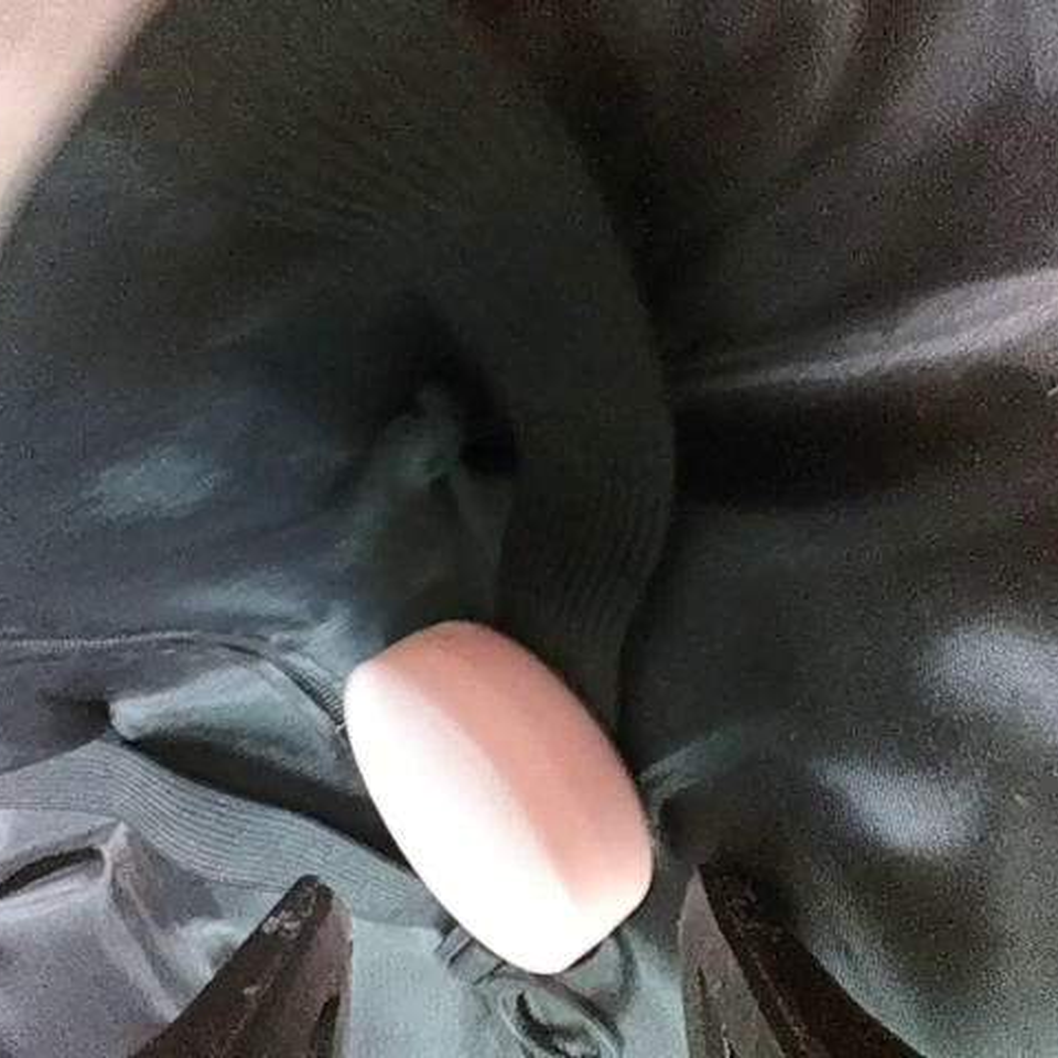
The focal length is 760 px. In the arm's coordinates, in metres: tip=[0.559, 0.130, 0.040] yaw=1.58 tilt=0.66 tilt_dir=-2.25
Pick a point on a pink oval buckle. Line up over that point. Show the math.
Pink oval buckle: pixel (497, 794)
Where the gripper would land: (520, 907)
Gap right in the image ≈ -0.001 m
Gap up in the image ≈ 0.018 m
Image right, in the arm's axes = (cos(yaw), sin(yaw)) = (cos(1.58), sin(1.58)) = (-0.009, 1.000)
Image up, in the arm's axes = (-sin(yaw), cos(yaw)) = (-1.000, -0.009)
Move = gap right × image right + gap up × image up = -0.001 × (-0.009, 1.000) + 0.018 × (-1.000, -0.009) = (-0.018, -0.001) m
New position = tip + move = (0.559, 0.130) + (-0.018, -0.001) = (0.541, 0.129) m
Distance to move = √((-0.018)² + (-0.001)²) = 0.018 m
Already lined up (within 0.02 m)? 0.018 < 0.02, so yes
